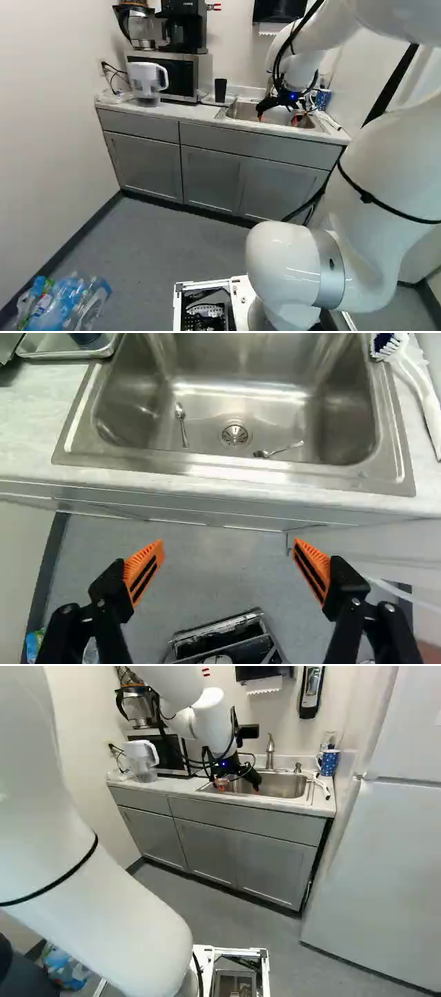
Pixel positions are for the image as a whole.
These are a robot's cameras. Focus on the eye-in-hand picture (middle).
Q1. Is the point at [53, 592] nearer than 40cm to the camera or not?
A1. No.

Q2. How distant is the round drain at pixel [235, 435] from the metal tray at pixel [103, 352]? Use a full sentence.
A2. In the real scene, the metal tray at pixel [103, 352] and the round drain at pixel [235, 435] are separated by 36.2cm, point to point.

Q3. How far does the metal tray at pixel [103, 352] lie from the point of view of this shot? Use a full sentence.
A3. From the lens, the metal tray at pixel [103, 352] is about 33.4cm away.

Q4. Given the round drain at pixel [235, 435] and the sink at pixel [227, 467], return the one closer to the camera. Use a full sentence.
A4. Between the round drain at pixel [235, 435] and the sink at pixel [227, 467], the lens is nearest to the sink.

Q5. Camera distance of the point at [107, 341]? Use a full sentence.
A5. In camera coordinates, the point at [107, 341] has a depth of 34.1cm.

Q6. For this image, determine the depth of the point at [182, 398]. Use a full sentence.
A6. In camera coordinates, the point at [182, 398] has a depth of 55.2cm.

